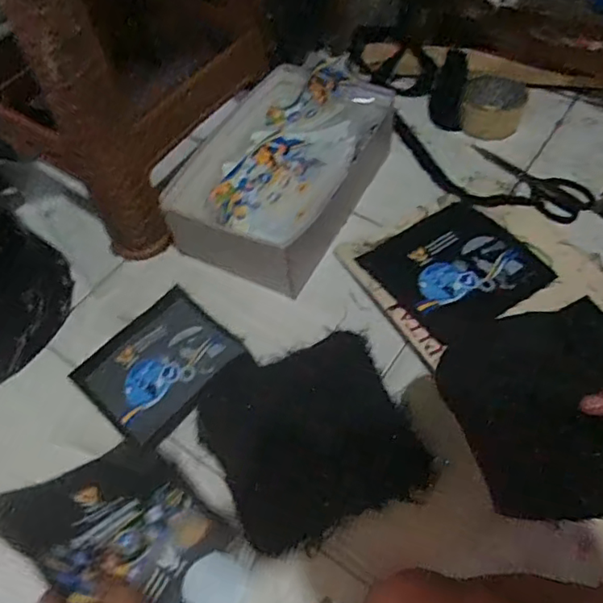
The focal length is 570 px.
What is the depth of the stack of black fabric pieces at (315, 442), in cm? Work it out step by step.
Edge pixels: (233, 359), (319, 541)
Physical size ≈ 21.8 cm
Size in pixels = √((319 - 233)² + (541 - 359)²) = 201 px
Distance from the camera = focal length · physical size / size in pixels = 570 · 21.8 / 201 = 61.8 cm
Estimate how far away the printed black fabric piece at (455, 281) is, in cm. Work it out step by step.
Edge pixels: (356, 258), (555, 278)
Physical size ≈ 25.2 cm
Size in pixels = √((555 - 356)² + (278 - 258)²) = 200 px
Distance from the camera = focal length · physical size / size in pixels = 570 · 25.2 / 200 = 71.8 cm
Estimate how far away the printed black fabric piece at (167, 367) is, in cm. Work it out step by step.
Edge pixels: (207, 314), (105, 417)
Physical size ≈ 17.7 cm
Size in pixels = √((207 - 105)² + (417 - 314)²) = 145 px
Distance from the camera = focal length · physical size / size in pixels = 570 · 17.7 / 145 = 69.6 cm
